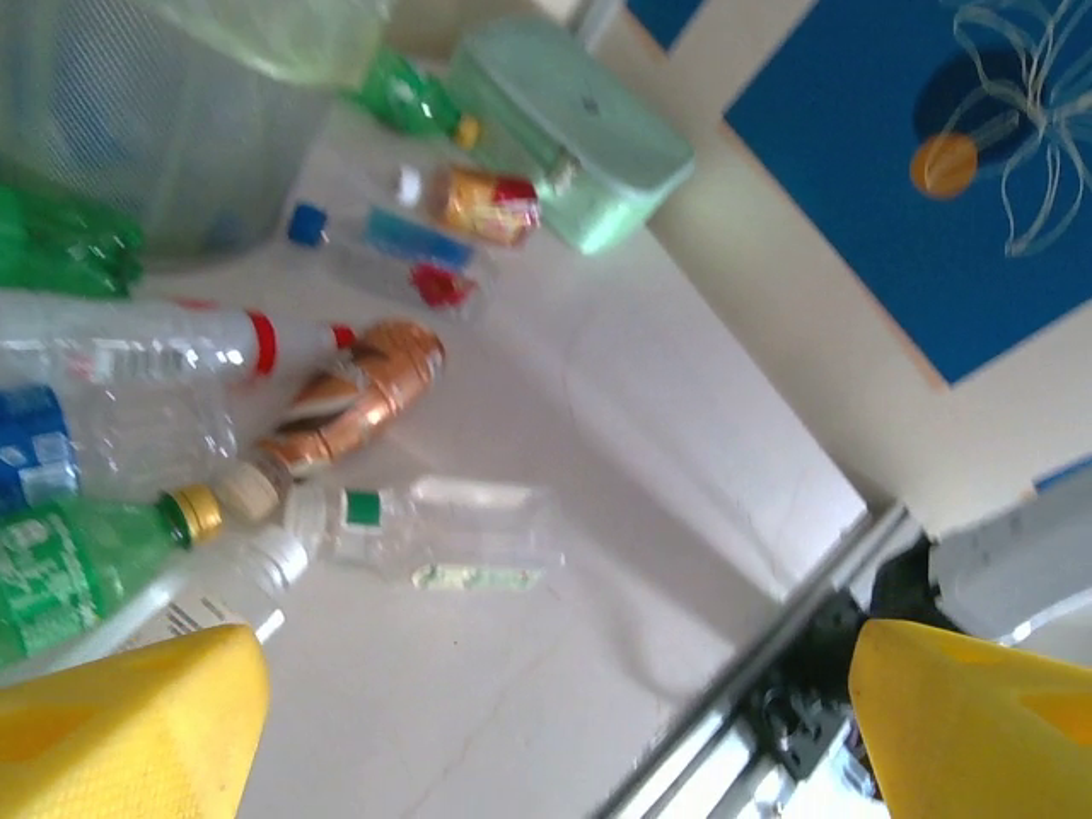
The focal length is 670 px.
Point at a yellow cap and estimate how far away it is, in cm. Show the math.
Location: (198, 504)
Endpoints: (188, 486), (212, 535)
Apparent size = sqrt((212 - 188)^2 + (535 - 486)^2) = 55 px
Actual size: about 2.7 cm
Depth = focal length * actual size / apparent size = 670 * 2.7 / 55 = 32.9 cm
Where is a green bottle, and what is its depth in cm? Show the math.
Location: (77, 555)
Endpoints: (73, 498), (118, 607)
Apparent size = sqrt((118 - 73)^2 + (607 - 498)^2) = 118 px
Actual size: about 5.2 cm
Depth = focal length * actual size / apparent size = 670 * 5.2 / 118 = 29.5 cm
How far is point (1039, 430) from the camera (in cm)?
67.4
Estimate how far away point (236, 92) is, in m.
0.35
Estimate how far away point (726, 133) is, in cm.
81.9
